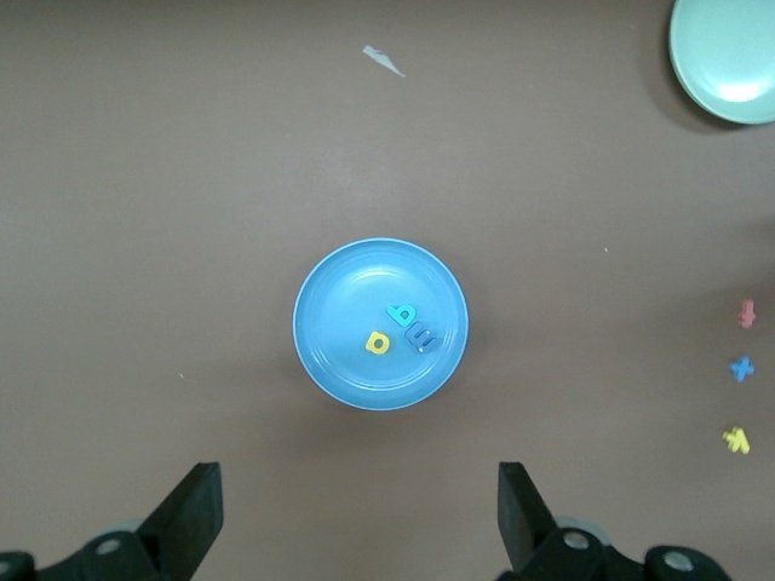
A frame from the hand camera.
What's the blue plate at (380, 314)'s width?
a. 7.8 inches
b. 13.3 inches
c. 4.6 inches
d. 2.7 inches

a

